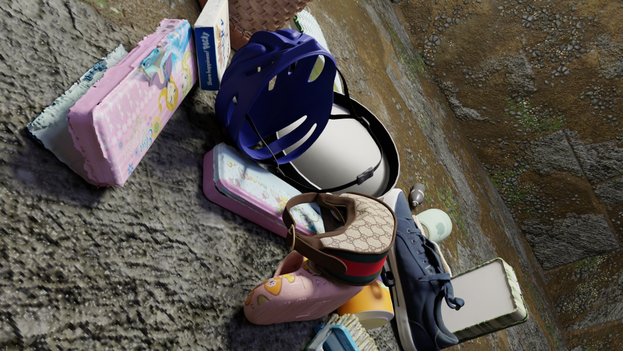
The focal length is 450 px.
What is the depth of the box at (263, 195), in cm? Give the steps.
Edges: (204, 155), (323, 232)
True size parallel to the image plane ≈ 19.0 cm
Apparent size = √((323 - 204)² + (232 - 155)²) = 142 px
Depth = focal length × true size / apparent size = 450 × 19.0 / 142 = 60.2 cm
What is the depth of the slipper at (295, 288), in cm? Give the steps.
Edges: (252, 289), (362, 288)
True size parallel to the image plane ≈ 13.4 cm
Apparent size = √((362 - 252)² + (289 - 288)²) = 110 px
Depth = focal length × true size / apparent size = 450 × 13.4 / 110 = 54.8 cm
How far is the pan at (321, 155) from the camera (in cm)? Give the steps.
Edges: (364, 106), (303, 190)
True size parallel to the image plane ≈ 16.3 cm
Apparent size = √((364 - 303)² + (190 - 106)²) = 104 px
Depth = focal length × true size / apparent size = 450 × 16.3 / 104 = 70.5 cm
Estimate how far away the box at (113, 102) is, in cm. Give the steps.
Edges: (51, 152), (189, 22)
True size parallel to the image plane ≈ 19.5 cm
Apparent size = √((189 - 51)² + (152 - 22)²) = 190 px
Depth = focal length × true size / apparent size = 450 × 19.5 / 190 = 46.2 cm
